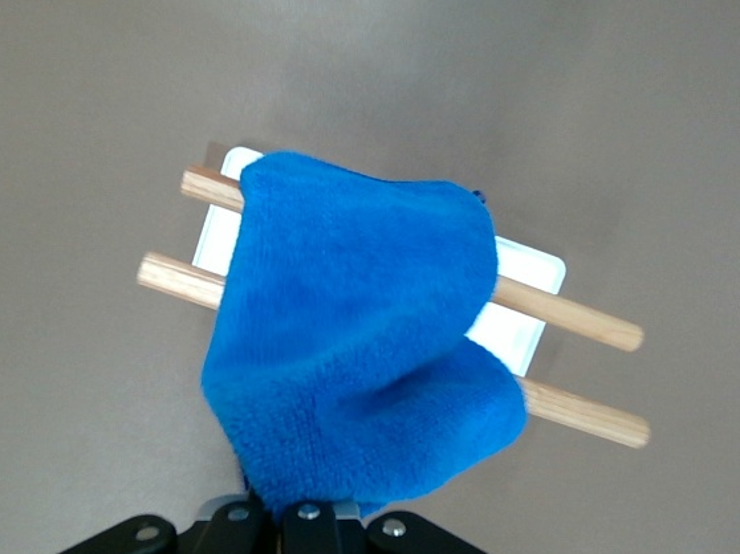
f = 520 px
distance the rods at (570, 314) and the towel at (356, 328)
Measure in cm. 13.9
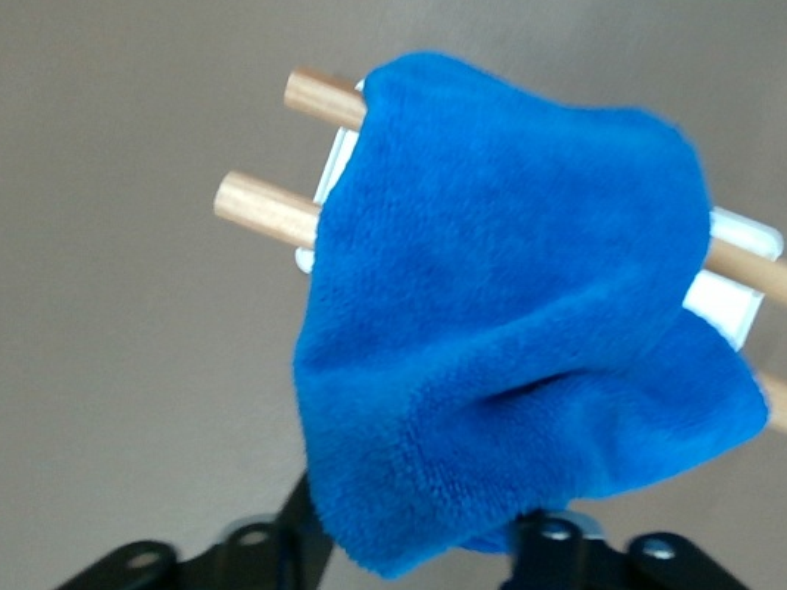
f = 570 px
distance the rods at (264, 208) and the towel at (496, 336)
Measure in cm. 7.7
